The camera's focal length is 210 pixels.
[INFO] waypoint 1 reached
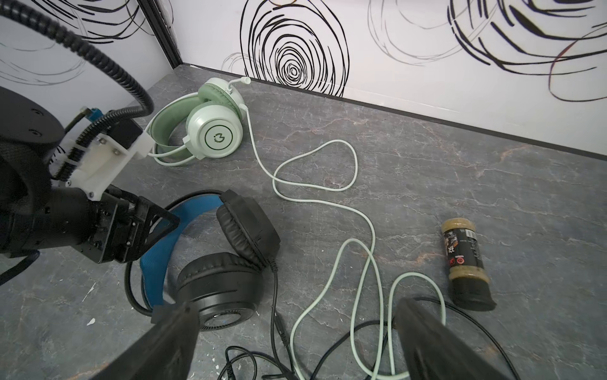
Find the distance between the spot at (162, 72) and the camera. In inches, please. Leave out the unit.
27.6

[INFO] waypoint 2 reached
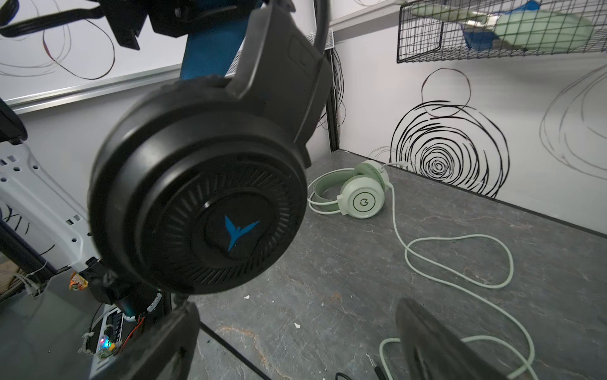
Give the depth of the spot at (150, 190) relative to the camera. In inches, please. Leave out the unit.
2.8

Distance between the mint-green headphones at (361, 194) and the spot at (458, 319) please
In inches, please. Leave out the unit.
10.2

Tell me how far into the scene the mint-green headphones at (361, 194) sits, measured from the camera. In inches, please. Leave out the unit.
19.3

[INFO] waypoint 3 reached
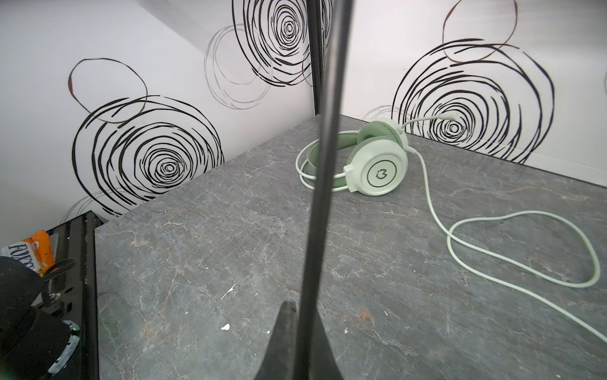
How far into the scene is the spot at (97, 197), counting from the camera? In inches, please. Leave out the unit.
19.1

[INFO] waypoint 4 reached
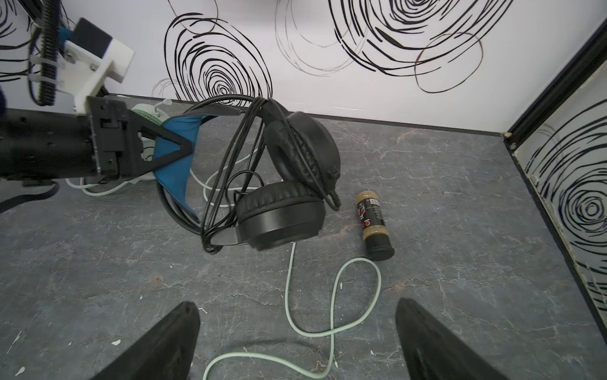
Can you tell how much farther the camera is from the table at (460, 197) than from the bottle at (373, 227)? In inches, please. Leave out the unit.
2.7

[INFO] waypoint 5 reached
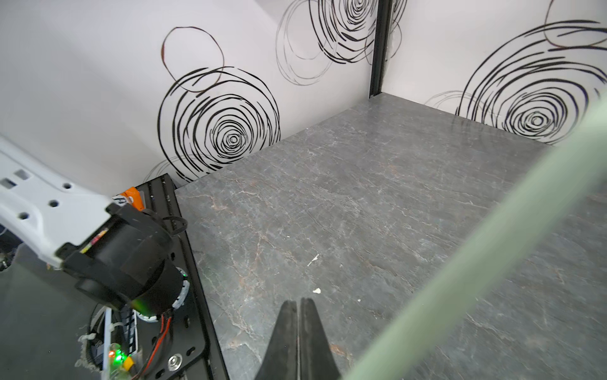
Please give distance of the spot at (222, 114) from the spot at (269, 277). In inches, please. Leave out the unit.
15.8

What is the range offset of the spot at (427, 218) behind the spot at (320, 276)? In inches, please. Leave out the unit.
1.8

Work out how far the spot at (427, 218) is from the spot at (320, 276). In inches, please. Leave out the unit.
8.0

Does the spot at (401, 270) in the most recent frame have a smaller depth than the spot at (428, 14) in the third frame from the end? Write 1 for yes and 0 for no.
1

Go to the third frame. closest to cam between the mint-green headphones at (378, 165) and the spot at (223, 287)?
spot at (223, 287)

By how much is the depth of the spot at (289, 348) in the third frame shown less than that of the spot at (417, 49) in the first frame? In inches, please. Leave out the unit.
13.9

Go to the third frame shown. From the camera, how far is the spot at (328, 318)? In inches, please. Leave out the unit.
10.2

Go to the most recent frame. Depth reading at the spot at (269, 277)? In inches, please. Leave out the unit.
12.4

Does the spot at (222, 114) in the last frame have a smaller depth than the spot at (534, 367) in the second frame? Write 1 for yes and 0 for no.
0

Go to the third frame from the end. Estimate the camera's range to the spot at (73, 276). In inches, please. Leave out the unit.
13.7

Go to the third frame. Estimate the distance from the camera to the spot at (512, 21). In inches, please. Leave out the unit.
15.0

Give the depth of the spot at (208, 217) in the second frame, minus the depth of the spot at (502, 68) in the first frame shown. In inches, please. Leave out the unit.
-11.6

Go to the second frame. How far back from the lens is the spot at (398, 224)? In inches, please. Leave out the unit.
19.4

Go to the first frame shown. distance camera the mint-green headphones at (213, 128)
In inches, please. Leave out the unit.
15.2

